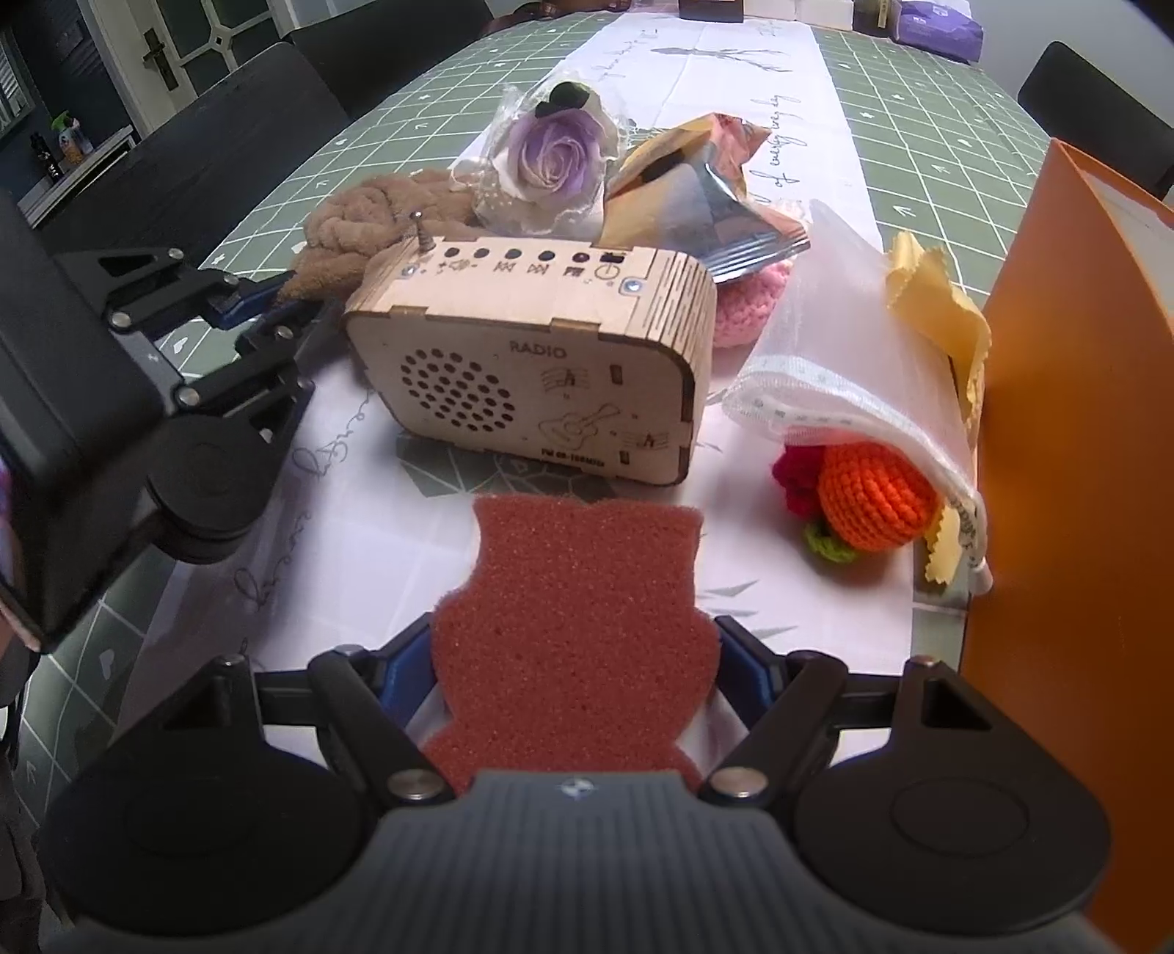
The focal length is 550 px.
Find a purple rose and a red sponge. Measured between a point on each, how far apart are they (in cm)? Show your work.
Purple rose: at (547, 158), depth ~ 20.8 cm
Red sponge: at (580, 602), depth ~ 12.7 cm
Gap across the image ~ 17.2 cm
Depth gap = 20.8 - 12.7 = 8.1 cm
Straight-line distance = sqrt(gap across the image**2 + depth gap**2) = sqrt(17.2**2 + 8.1**2) = 19.0 cm
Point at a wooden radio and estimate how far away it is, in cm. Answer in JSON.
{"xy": [529, 353], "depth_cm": 15.0}
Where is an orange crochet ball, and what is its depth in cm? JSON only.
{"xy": [877, 500], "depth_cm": 14.0}
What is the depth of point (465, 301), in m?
0.148
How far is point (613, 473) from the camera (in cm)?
19.3
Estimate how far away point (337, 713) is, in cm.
7.0
